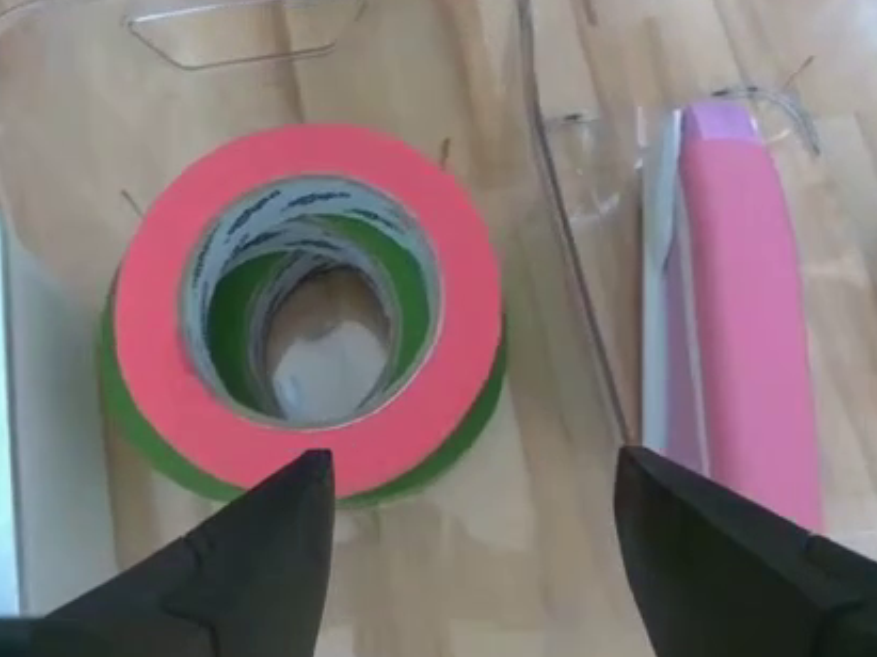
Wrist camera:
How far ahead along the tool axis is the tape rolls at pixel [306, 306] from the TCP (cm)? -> ~18.4 centimeters
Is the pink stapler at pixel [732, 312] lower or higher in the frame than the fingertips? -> higher
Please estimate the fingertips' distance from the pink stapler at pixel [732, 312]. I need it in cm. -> ~15.7 centimeters
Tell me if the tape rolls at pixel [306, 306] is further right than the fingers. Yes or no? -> no
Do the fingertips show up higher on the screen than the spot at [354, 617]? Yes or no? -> yes
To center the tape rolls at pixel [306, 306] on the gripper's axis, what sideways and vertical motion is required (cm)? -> left 5.6 centimeters, down 2.5 centimeters
